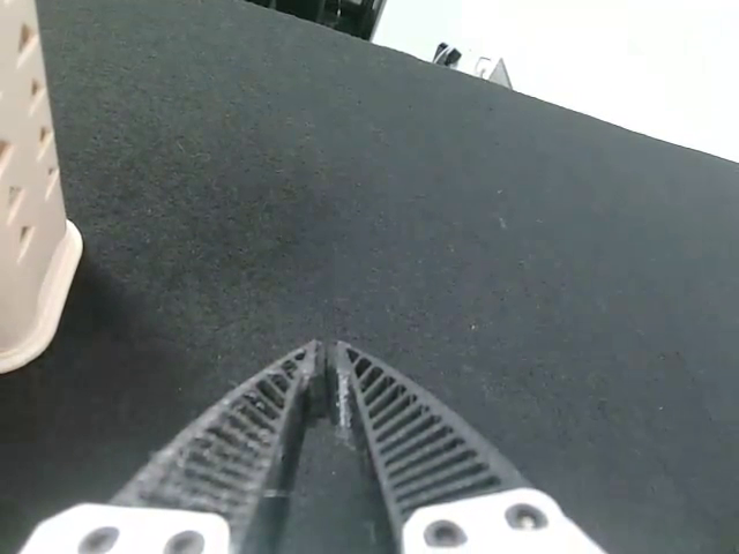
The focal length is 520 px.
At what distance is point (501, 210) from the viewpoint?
0.327 meters

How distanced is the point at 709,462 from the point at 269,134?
0.282 meters

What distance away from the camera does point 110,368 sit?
0.639 ft

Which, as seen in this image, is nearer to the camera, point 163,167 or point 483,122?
point 163,167

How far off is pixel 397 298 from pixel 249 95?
0.163 metres

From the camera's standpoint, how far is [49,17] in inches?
12.05

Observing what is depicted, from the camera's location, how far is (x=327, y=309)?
0.782ft

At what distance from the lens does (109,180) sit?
0.249m

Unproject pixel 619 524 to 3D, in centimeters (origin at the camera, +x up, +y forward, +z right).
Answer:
(-10.3, 21.4, 10.4)

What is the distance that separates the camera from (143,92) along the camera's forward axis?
294mm

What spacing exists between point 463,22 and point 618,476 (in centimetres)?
120.7

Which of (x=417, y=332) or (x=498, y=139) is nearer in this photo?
(x=417, y=332)

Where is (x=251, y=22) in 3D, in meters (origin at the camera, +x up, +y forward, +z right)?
(0.178, 0.377, -0.081)

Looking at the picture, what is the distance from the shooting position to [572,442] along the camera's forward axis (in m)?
0.232

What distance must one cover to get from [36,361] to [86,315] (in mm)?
24

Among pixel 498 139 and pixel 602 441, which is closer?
pixel 602 441

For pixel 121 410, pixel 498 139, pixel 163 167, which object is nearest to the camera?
pixel 121 410

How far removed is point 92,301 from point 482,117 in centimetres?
30.9

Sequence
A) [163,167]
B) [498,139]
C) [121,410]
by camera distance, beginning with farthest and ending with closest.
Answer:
1. [498,139]
2. [163,167]
3. [121,410]

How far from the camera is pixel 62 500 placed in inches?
6.55

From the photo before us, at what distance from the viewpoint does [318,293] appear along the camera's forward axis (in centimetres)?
24.3

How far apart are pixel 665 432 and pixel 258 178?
0.238 meters

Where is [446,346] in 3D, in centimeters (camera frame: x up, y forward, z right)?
(-3.5, 24.5, 3.9)
